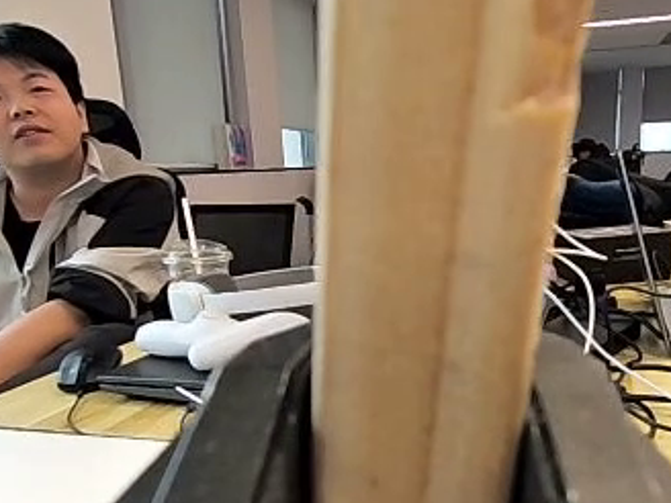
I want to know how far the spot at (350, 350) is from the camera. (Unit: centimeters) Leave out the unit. 6.5
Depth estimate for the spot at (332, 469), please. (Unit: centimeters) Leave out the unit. 6.8
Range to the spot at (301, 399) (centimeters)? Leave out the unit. 7.4
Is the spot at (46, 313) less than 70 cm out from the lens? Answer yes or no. no
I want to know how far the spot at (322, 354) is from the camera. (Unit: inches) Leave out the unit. 2.6
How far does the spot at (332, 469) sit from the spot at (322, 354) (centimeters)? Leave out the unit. 1.3
